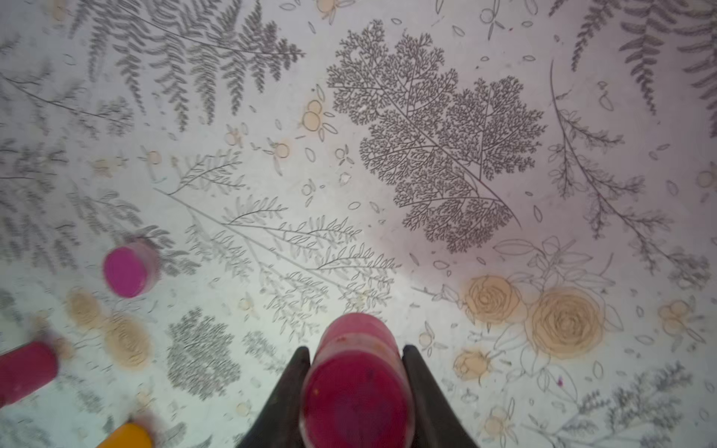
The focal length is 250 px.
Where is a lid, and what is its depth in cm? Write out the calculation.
Position in the image: (125, 269)
Edges: (111, 251), (138, 294)
Size in pixels = √((138 - 111)² + (294 - 251)²) = 51 px
True size ≈ 3.2 cm
Distance = focal length × true size / size in pixels = 250 × 3.2 / 51 = 15.7 cm
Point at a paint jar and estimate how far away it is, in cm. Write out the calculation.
Position in the image: (357, 398)
Edges: (304, 380), (407, 380)
Size in pixels = 407 - 304 = 103 px
True size ≈ 2.8 cm
Distance = focal length × true size / size in pixels = 250 × 2.8 / 103 = 6.8 cm
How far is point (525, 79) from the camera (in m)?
0.13
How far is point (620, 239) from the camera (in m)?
0.13
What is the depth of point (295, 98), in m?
0.15
